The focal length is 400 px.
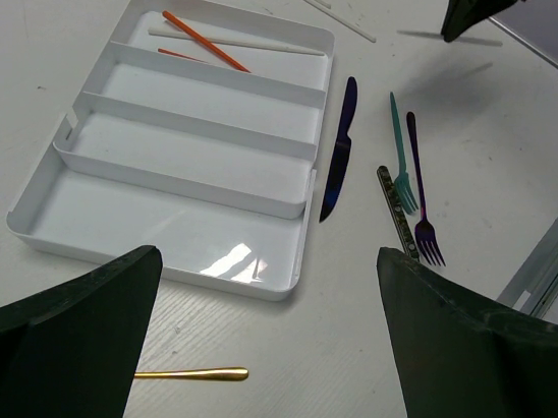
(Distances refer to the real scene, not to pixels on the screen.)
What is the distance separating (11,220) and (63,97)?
17.6 centimetres

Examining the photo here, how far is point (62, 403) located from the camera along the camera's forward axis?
8.6 cm

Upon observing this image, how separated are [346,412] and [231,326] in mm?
130

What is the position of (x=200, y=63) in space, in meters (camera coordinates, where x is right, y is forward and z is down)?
(-0.095, 0.483, -0.176)

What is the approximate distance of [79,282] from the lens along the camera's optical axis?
0.343ft

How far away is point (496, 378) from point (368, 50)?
564mm

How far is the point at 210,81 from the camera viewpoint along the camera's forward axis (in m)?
0.50

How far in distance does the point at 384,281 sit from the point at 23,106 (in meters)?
0.47

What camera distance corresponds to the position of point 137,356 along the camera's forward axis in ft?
0.42

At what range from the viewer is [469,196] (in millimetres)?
476

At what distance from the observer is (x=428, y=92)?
1.777ft

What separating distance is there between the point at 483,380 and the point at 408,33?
2.018 feet

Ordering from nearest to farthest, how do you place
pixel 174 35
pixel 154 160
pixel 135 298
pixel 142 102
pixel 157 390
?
pixel 135 298
pixel 157 390
pixel 154 160
pixel 142 102
pixel 174 35

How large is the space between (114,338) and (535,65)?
0.69 meters

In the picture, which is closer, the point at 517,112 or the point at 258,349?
the point at 258,349

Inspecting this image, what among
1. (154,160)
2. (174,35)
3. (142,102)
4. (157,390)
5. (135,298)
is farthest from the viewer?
(174,35)

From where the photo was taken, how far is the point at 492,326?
0.242 ft

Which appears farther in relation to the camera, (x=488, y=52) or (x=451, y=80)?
(x=488, y=52)

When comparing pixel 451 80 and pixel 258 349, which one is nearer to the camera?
pixel 258 349

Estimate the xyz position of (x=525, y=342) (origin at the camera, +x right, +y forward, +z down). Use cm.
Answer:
(3.8, 6.1, 2.1)

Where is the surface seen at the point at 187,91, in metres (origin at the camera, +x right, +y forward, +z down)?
(-0.111, 0.488, -0.144)

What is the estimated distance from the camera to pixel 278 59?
20.86 inches

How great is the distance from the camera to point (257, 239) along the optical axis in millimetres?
415
